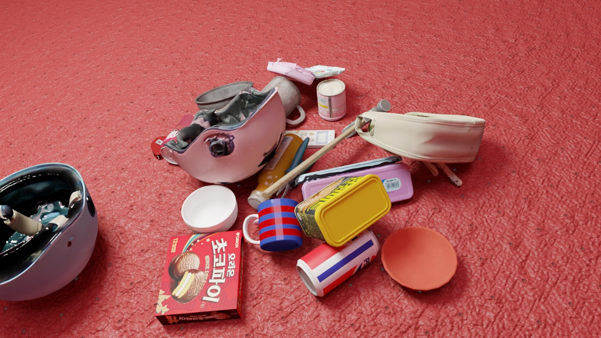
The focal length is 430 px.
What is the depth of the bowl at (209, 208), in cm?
83.3
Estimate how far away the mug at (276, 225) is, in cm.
77.5
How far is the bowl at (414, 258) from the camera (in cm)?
72.3
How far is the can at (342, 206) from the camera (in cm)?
72.9
